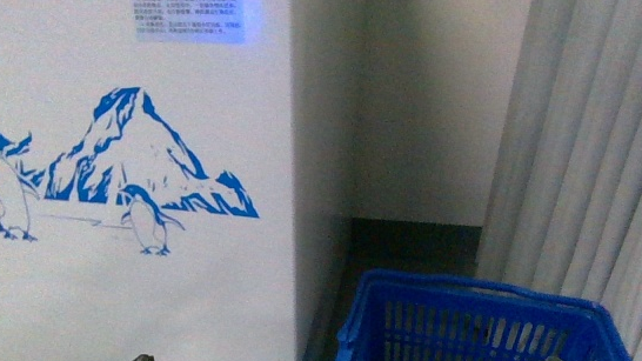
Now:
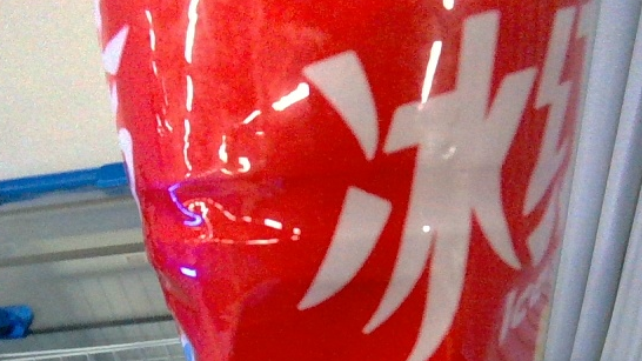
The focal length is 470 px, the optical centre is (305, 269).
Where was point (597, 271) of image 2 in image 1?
out of view
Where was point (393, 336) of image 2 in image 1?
out of view
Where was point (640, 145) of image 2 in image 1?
out of view
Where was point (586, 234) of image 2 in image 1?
out of view
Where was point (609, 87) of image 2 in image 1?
out of view
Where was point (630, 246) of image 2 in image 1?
out of view
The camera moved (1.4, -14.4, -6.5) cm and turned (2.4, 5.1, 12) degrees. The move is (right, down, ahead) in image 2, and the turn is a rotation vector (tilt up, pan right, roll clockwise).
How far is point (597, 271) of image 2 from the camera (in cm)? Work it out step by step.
Same point in image 1: out of view, so can't triangulate
Depth by eye: about 44.4 cm
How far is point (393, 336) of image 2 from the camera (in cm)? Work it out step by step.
Same point in image 1: out of view, so can't triangulate
Depth by eye: about 6.0 cm
